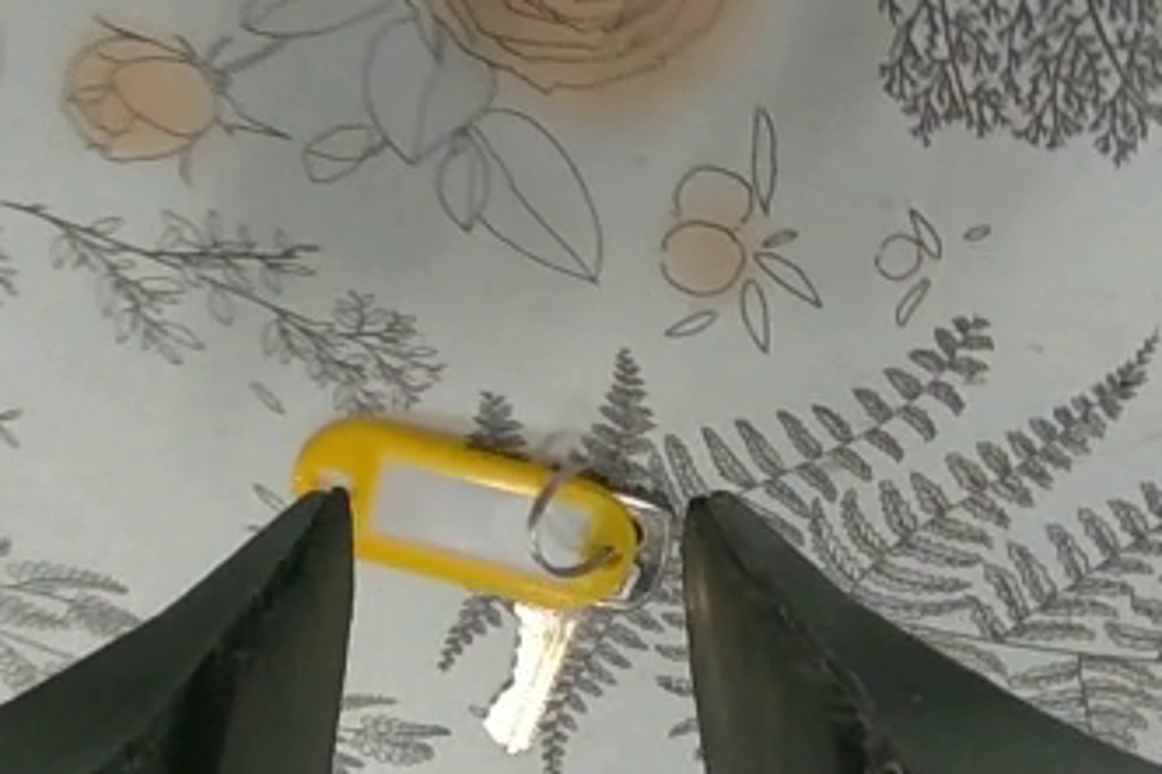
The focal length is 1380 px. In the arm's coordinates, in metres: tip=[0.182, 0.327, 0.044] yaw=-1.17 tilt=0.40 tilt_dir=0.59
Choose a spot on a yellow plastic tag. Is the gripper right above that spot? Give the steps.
Yellow plastic tag: at (449, 509)
Spot straight below the gripper: (546, 363)
Gap right in the picture ≈ -0.013 m
Gap up in the picture ≈ -0.024 m
Picture right, in the arm's axes = (cos(yaw), sin(yaw)) = (cos(-1.17), sin(-1.17)) = (0.390, -0.921)
Picture up, in the arm's axes = (-sin(yaw), cos(yaw)) = (0.921, 0.390)
Move = gap right × picture right + gap up × picture up = -0.013 × (0.390, -0.921) + (-0.024) × (0.921, 0.390) = (-0.027, 0.003) m
New position = tip + move = (0.182, 0.327) + (-0.027, 0.003) = (0.155, 0.330) m
Length of the move = √((-0.027)² + 0.003²) = 0.027 m
Lined up (within 0.02 m)? 0.027 ≥ 0.02, so no
